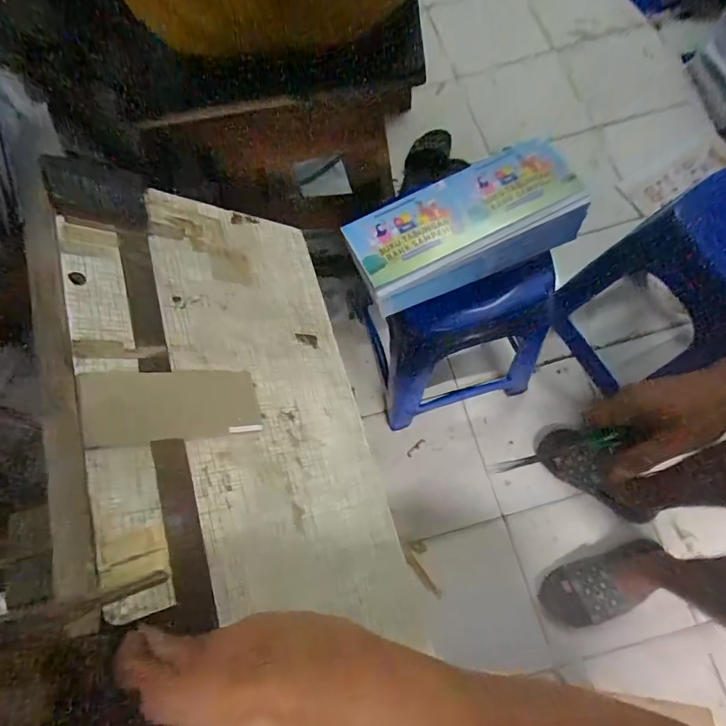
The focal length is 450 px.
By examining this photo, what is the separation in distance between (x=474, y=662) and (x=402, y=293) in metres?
0.819

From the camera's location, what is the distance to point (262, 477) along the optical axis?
0.964 ft

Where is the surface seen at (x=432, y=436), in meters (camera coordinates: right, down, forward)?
(0.162, 0.171, 1.053)

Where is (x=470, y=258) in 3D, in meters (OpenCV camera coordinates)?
(0.142, -0.137, 0.596)

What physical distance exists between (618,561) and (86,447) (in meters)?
1.033

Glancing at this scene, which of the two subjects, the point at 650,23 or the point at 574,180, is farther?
the point at 650,23

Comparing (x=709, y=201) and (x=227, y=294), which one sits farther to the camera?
(x=709, y=201)

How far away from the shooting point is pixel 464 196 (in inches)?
23.61

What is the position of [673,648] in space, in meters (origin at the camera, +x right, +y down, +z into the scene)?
(0.619, 0.568, 0.897)

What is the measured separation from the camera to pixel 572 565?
0.948m

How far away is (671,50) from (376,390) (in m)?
1.304

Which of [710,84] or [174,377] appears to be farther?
[710,84]

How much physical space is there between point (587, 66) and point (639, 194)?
408mm

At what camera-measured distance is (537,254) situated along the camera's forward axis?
0.647 m

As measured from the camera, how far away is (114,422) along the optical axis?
24.6cm

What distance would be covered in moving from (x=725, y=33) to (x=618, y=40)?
25.6 cm

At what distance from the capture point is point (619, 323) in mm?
1093

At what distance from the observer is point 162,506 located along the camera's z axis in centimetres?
24.6

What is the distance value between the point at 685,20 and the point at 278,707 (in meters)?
1.804

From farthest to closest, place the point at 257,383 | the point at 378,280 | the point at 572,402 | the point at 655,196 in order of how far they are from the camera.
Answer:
the point at 655,196, the point at 572,402, the point at 378,280, the point at 257,383

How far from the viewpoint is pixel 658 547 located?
0.925 meters

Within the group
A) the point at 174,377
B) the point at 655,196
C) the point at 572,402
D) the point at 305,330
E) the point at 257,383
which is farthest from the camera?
the point at 655,196

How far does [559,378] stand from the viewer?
3.562 feet
